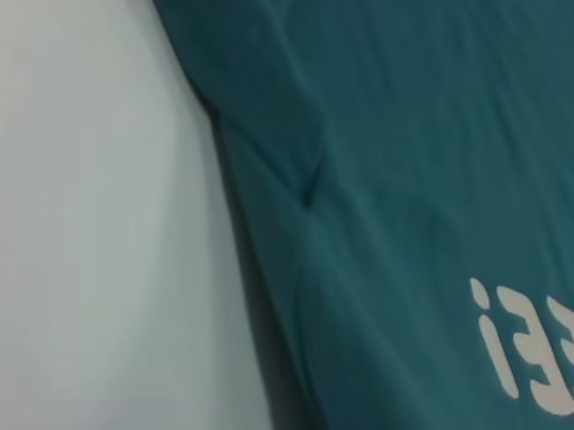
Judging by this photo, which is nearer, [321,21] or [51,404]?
[51,404]

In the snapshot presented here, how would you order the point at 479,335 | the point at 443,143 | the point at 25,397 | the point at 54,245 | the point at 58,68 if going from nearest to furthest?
the point at 25,397, the point at 54,245, the point at 58,68, the point at 479,335, the point at 443,143

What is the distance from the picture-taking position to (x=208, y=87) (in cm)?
31.8

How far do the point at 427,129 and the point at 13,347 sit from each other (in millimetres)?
240

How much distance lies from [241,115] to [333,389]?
0.093 meters

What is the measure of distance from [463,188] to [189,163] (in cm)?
15.3

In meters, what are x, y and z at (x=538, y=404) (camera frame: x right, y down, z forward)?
(0.090, 0.068, 0.373)

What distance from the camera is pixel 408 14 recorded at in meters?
0.459

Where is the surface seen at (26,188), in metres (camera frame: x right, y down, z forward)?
(-0.060, -0.006, 0.247)

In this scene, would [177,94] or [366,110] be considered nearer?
[177,94]

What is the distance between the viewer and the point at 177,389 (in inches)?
9.75

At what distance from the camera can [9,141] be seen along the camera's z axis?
25.1cm

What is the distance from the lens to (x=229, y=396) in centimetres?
26.0

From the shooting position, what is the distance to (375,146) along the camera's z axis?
380 millimetres

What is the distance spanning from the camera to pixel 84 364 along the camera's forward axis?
230 millimetres

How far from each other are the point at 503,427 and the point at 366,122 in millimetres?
120

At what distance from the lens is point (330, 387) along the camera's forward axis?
0.267m

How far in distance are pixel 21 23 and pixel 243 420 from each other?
0.115 meters

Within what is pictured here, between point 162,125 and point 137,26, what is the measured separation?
0.115 ft

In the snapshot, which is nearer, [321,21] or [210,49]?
[210,49]

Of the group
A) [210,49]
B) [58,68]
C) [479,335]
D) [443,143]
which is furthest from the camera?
[443,143]

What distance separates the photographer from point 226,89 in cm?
31.9

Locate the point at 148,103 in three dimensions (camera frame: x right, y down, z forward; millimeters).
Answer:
(-39, -31, 300)
